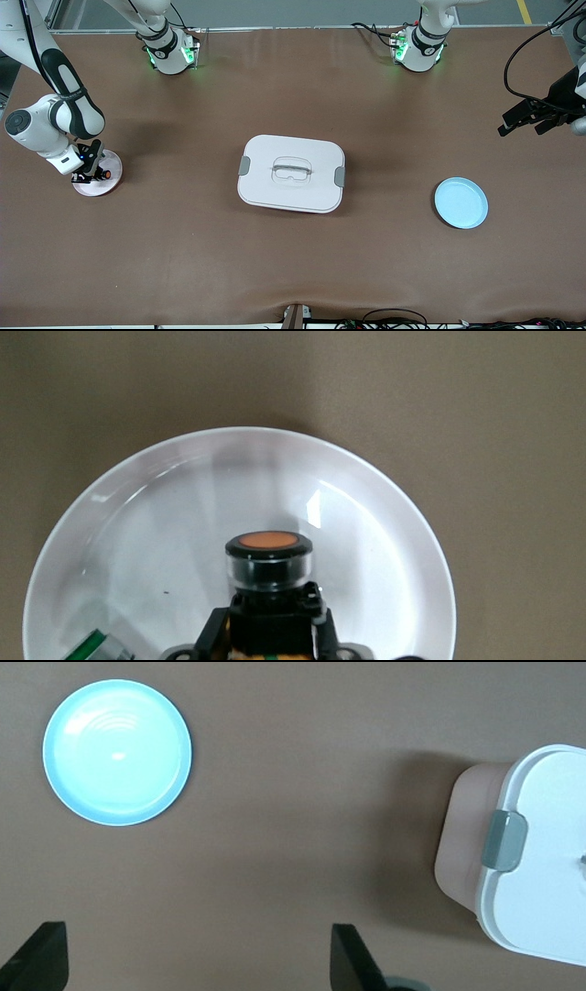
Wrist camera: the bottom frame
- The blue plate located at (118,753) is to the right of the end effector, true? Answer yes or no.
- no
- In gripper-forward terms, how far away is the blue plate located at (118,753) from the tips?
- roughly 41.9 centimeters
